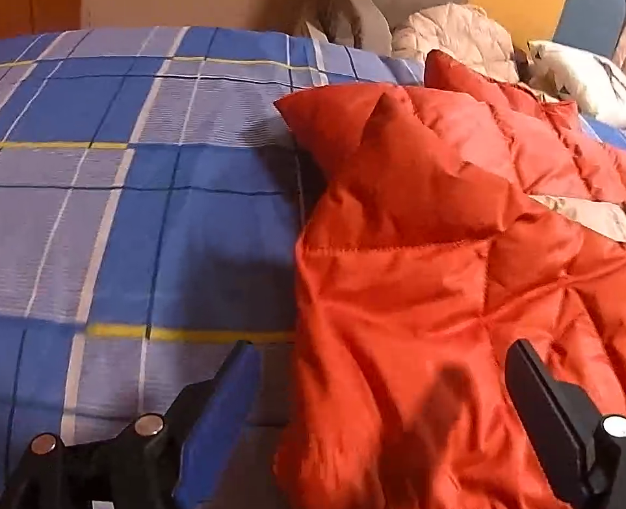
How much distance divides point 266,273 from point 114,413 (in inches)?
4.86

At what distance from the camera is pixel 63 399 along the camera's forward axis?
0.552 ft

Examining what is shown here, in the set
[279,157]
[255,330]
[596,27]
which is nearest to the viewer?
[255,330]

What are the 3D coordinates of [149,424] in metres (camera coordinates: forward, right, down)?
(0.075, -0.036, 0.035)

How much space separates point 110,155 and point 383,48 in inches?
21.03

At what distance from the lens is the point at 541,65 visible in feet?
2.85

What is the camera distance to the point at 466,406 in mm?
121

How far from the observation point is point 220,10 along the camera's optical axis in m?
1.19

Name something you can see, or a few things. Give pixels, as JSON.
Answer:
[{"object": "orange quilted puffer jacket", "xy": [485, 304]}]

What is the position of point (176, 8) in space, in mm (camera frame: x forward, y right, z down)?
(1145, -506, -834)

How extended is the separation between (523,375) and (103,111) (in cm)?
37.3

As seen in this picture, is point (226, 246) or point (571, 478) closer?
point (571, 478)

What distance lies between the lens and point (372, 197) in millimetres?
167

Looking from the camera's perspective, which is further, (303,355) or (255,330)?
(255,330)

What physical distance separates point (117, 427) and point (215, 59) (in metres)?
0.39

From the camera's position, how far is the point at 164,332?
0.679 feet

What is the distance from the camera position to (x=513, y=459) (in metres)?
0.11

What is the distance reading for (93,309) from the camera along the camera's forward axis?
20.5 centimetres
